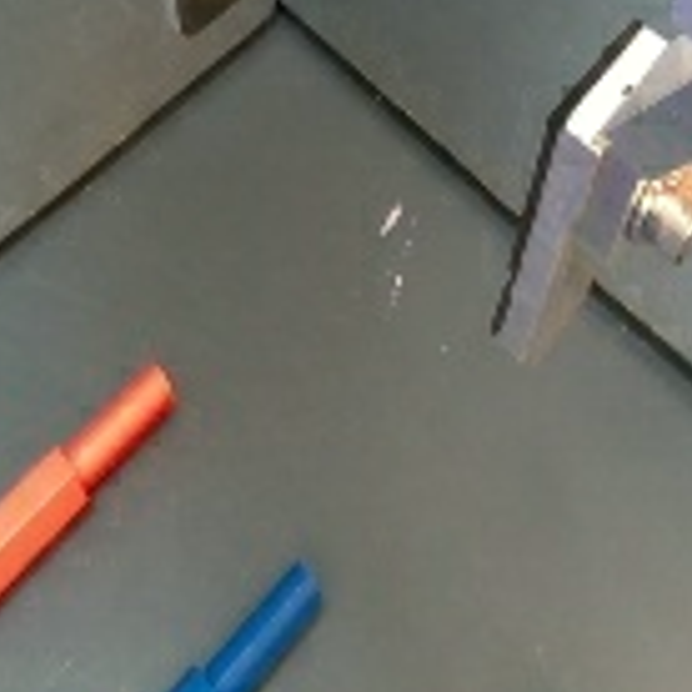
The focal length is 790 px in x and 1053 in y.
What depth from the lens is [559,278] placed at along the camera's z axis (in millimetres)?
128

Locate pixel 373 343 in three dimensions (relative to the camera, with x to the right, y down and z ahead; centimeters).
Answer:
(1.2, -0.1, 34.4)

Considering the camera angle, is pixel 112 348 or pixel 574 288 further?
pixel 112 348

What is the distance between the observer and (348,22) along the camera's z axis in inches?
16.07

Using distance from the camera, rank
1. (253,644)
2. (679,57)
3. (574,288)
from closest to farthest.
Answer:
(679,57) → (574,288) → (253,644)

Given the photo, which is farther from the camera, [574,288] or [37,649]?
[37,649]

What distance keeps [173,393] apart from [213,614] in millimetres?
68

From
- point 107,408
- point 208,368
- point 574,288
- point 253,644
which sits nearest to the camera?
point 574,288

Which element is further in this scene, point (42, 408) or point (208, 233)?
point (208, 233)

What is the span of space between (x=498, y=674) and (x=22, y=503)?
0.178 m

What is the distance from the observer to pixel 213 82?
409 millimetres

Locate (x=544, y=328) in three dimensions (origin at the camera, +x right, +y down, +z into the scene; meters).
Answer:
(0.034, -0.002, 0.136)

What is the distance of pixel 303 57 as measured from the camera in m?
0.419

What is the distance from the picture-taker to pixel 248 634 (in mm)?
271

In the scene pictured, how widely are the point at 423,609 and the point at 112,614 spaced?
115 mm

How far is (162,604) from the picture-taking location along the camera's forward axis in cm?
29.1

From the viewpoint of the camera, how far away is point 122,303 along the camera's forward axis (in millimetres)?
348

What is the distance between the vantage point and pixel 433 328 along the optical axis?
34.8 centimetres

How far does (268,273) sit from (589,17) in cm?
16.7

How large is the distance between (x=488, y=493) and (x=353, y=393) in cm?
6.3

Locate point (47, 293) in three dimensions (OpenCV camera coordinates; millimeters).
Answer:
(-135, -18, 348)

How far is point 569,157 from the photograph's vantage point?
0.113m

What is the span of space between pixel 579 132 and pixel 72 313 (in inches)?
11.03
